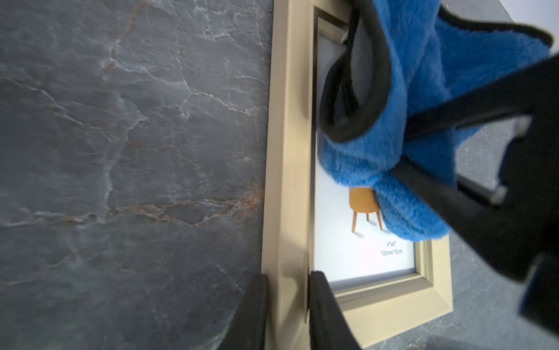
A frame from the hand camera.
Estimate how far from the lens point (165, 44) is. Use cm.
9.3 centimeters
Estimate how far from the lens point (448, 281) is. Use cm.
15.7 centimeters
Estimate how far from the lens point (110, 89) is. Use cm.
8.3 centimeters
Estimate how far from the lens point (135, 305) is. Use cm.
8.1 centimeters
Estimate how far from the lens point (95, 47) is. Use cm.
8.2 centimeters
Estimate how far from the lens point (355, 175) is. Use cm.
10.4 centimeters
